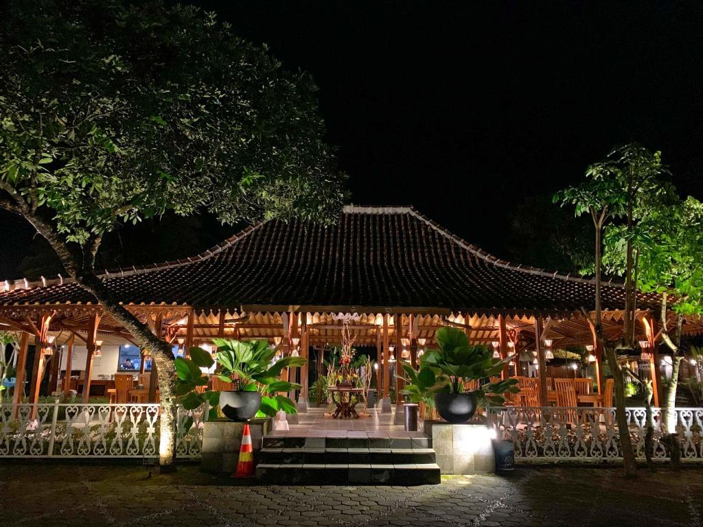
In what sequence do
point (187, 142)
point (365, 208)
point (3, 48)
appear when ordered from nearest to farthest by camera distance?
point (3, 48), point (187, 142), point (365, 208)

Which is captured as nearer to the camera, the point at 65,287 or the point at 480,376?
the point at 480,376

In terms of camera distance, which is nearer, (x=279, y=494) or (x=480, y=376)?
(x=279, y=494)

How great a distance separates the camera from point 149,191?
6715 millimetres

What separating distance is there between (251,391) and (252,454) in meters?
0.97

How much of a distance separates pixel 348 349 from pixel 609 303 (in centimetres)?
615

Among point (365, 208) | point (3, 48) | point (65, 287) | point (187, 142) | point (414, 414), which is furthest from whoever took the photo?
point (365, 208)

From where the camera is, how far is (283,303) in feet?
32.4

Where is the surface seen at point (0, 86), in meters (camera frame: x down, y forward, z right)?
(-2.22, 6.11, -4.41)

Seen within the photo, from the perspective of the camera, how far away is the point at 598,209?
26.4 ft

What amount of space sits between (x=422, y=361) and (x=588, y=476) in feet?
9.97

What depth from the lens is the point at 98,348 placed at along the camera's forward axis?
13828mm

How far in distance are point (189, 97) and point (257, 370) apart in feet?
14.2

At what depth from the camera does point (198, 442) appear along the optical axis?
8406 millimetres

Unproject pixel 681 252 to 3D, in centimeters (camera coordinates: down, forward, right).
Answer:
(-19, 820, 557)

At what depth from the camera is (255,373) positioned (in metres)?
8.05

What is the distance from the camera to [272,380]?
8.13 meters

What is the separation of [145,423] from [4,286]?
15.5 feet

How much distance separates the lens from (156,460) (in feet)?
26.9

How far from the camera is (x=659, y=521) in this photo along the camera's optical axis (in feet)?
16.8

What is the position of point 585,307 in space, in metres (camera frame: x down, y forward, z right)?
(0.92, 10.05, 4.85)

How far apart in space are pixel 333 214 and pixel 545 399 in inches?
223

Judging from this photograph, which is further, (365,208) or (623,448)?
(365,208)
